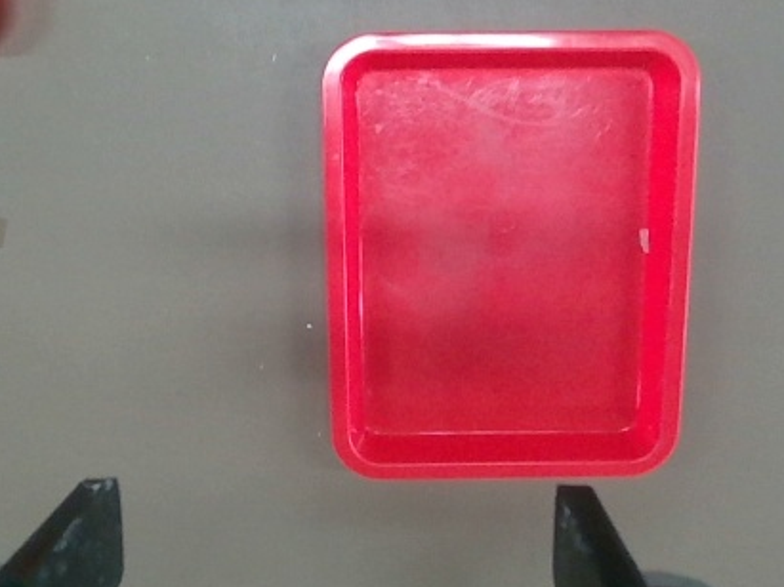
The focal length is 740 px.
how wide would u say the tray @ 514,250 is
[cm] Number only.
26.6
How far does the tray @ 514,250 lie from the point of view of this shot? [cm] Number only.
56.4
